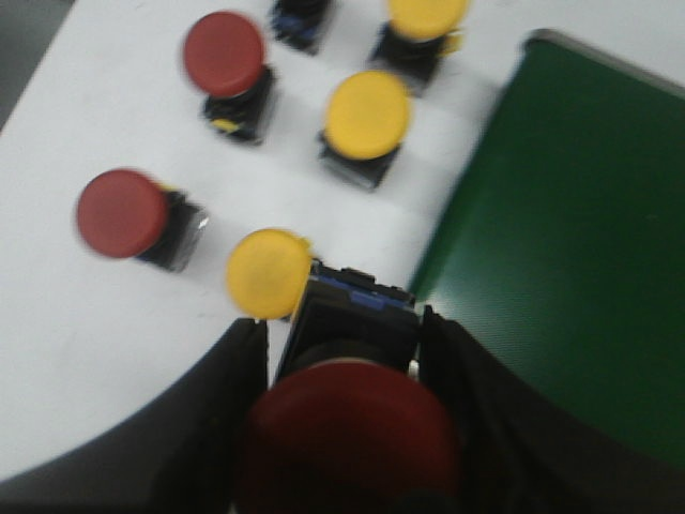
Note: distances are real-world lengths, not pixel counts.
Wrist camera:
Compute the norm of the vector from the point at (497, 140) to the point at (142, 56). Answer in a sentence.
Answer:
The straight-line distance between the point at (497, 140) and the point at (142, 56) is 210 millimetres.
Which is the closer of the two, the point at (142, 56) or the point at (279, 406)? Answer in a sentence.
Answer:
Of the point at (279, 406) and the point at (142, 56), the one nearer the lens is the point at (279, 406).
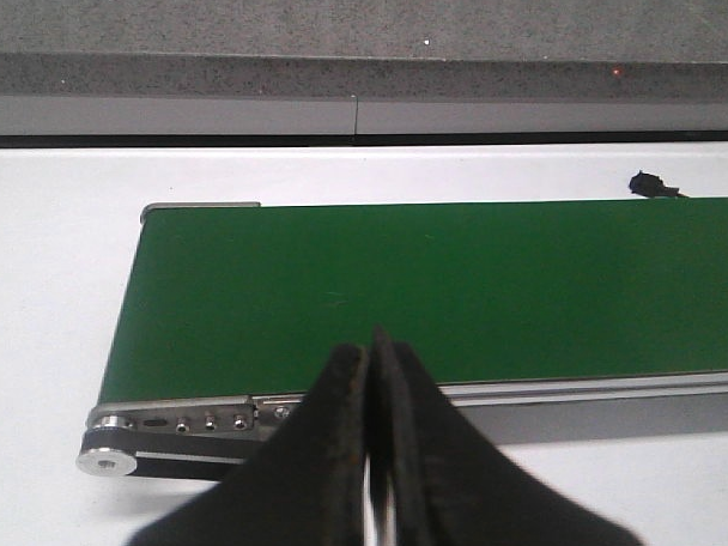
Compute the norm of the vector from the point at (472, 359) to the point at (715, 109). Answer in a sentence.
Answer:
The straight-line distance between the point at (472, 359) and the point at (715, 109) is 422 millimetres.
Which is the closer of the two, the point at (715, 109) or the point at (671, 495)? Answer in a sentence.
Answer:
Of the point at (671, 495) and the point at (715, 109), the one nearer the lens is the point at (671, 495).
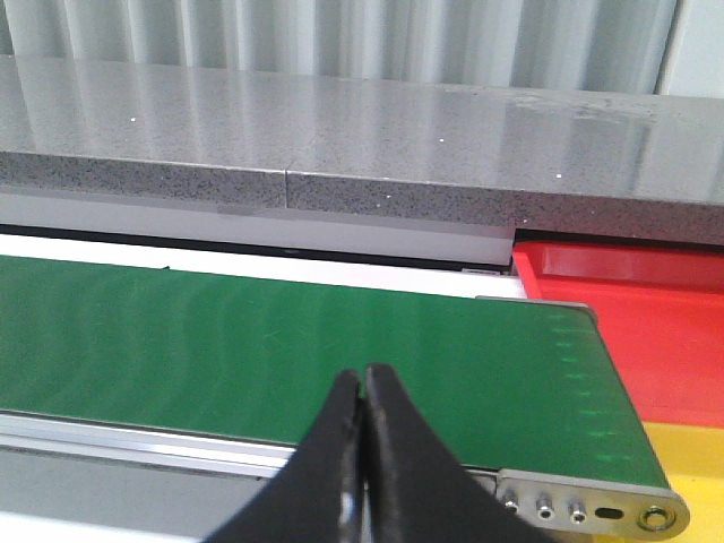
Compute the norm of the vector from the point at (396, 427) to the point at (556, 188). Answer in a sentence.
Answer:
The straight-line distance between the point at (396, 427) and the point at (556, 188) is 453 millimetres.
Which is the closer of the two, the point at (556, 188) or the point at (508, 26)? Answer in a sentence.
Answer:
Of the point at (508, 26) and the point at (556, 188), the one nearer the lens is the point at (556, 188).
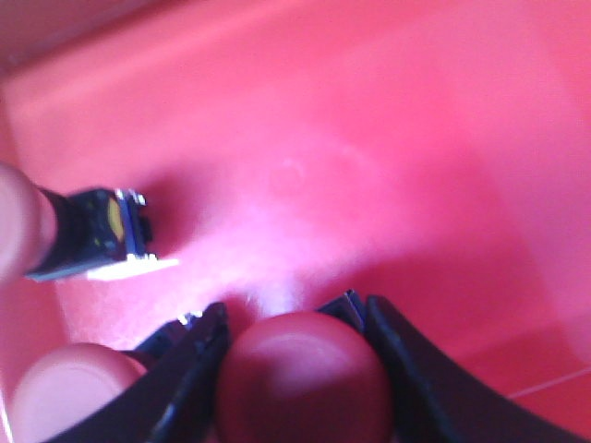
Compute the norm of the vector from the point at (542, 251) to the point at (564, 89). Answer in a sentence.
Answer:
The straight-line distance between the point at (542, 251) and the point at (564, 89) is 61 millimetres.
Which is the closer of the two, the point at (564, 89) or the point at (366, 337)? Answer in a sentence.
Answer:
Of the point at (366, 337) and the point at (564, 89), the one nearer the lens is the point at (366, 337).
